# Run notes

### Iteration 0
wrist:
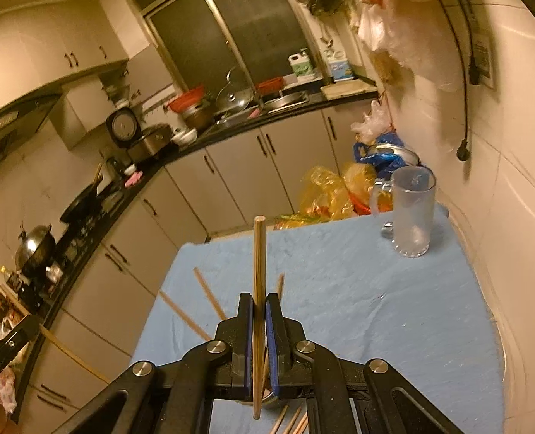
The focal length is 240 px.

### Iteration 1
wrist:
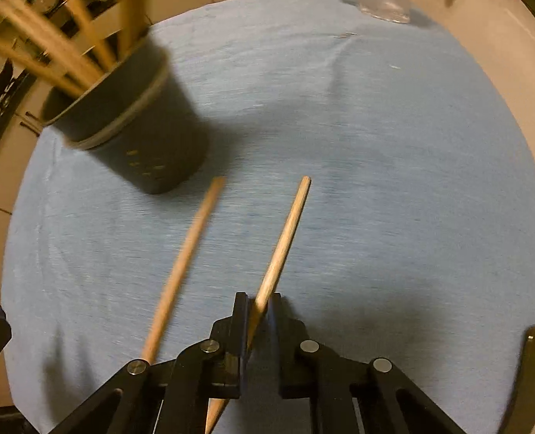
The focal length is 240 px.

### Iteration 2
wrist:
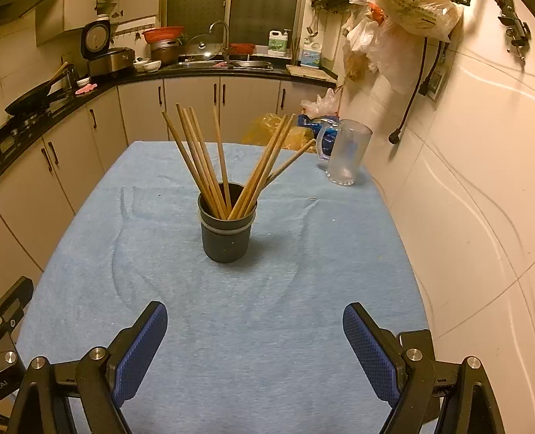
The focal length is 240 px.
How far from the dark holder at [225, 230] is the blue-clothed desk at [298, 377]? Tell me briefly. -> Roughly 21.7 centimeters.
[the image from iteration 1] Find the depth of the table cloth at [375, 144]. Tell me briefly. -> Maybe 14.5 centimeters.
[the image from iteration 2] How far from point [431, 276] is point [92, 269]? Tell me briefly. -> Just about 72.9 centimeters.
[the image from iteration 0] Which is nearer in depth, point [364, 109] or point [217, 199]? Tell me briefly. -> Looks like point [364, 109].
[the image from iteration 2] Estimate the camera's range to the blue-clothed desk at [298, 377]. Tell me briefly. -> I'd say 25.0 centimeters.
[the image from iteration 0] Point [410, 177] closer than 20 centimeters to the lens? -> No.
